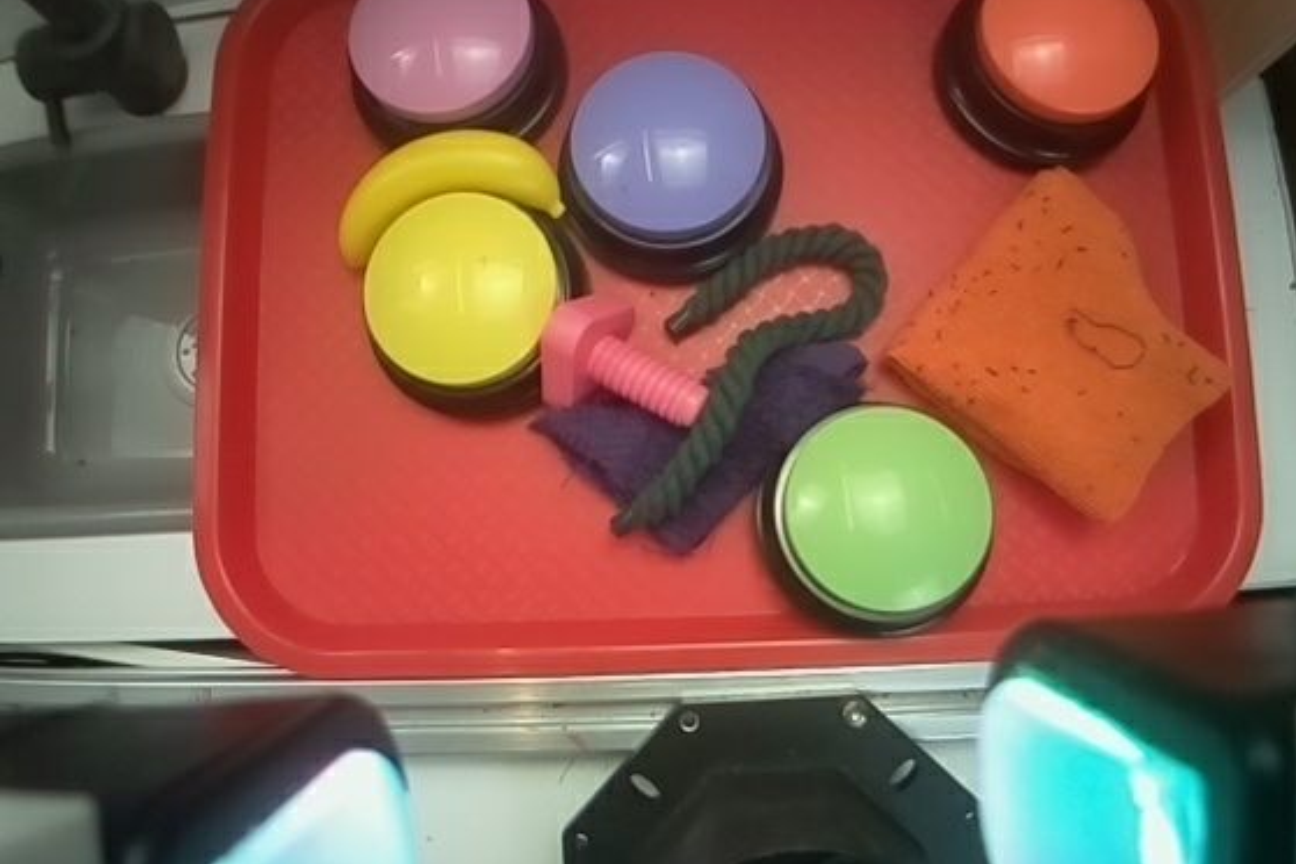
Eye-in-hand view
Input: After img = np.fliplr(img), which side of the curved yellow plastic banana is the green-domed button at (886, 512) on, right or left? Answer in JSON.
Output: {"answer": "left"}
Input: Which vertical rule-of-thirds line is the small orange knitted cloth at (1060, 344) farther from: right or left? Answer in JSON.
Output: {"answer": "left"}
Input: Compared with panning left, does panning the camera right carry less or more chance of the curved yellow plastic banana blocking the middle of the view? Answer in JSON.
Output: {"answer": "less"}
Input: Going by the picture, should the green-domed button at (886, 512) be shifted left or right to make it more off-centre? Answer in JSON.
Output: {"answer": "right"}
